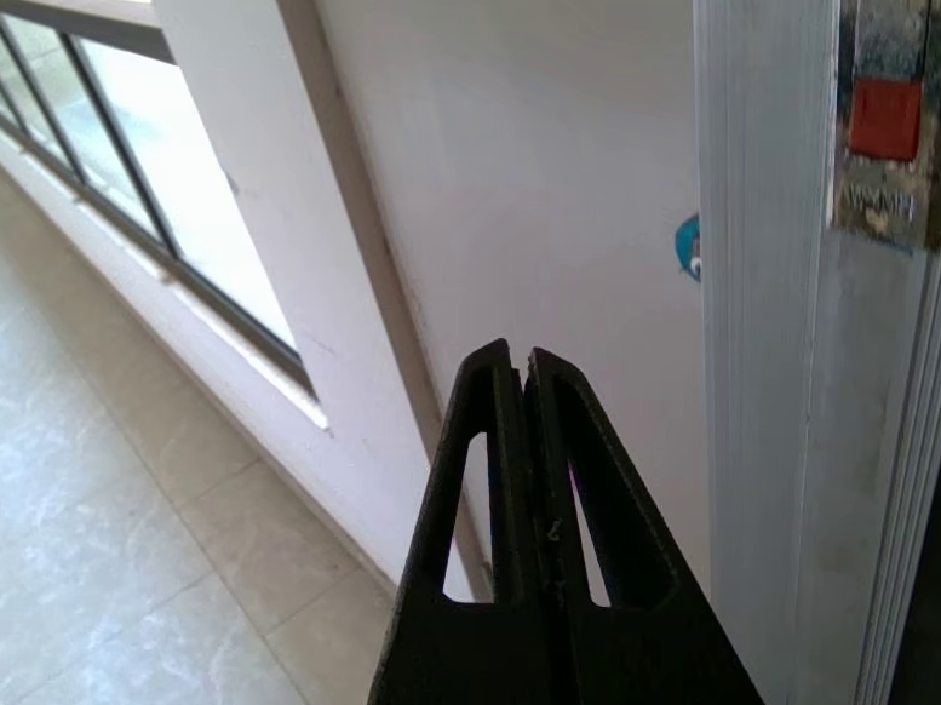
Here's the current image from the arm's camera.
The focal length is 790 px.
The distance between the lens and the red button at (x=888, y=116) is 15 cm.
